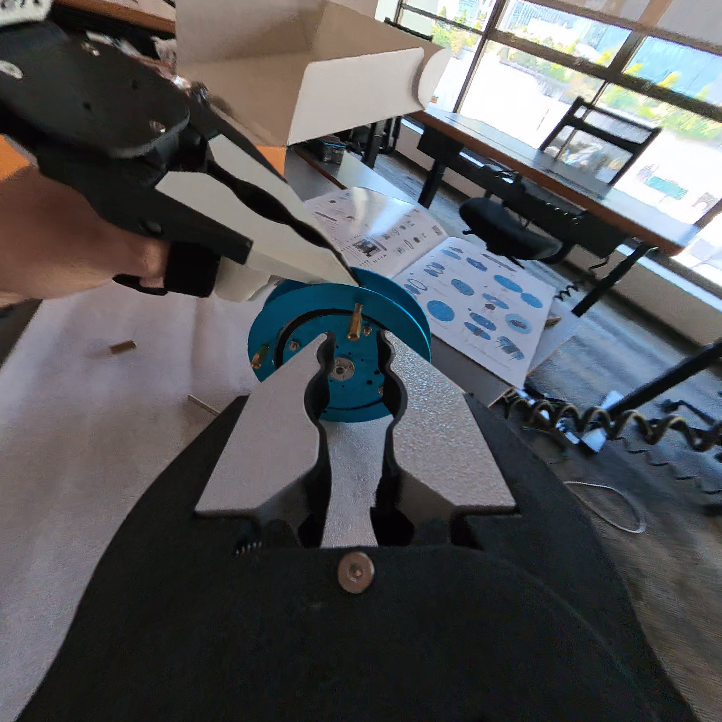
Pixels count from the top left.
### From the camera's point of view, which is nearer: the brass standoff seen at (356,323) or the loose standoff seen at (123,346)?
The brass standoff, by the look of it.

